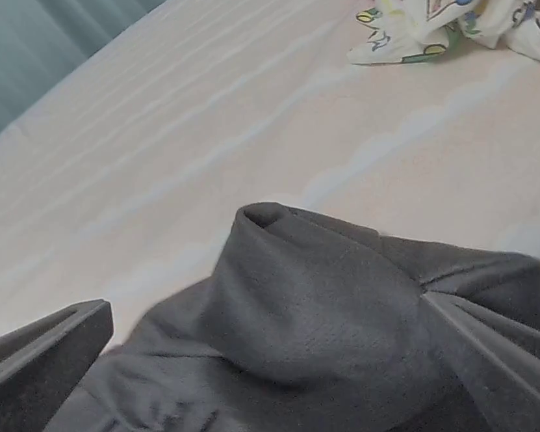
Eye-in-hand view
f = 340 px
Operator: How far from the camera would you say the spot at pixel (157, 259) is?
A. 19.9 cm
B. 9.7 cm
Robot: A
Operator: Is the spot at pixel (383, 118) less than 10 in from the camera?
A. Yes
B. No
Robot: A
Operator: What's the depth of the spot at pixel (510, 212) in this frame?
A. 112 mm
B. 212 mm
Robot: A
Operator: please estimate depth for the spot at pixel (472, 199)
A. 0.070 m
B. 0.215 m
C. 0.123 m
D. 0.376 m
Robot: C
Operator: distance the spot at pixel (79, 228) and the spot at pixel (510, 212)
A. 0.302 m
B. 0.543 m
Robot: A
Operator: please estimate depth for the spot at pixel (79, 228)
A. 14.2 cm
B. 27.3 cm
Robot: B
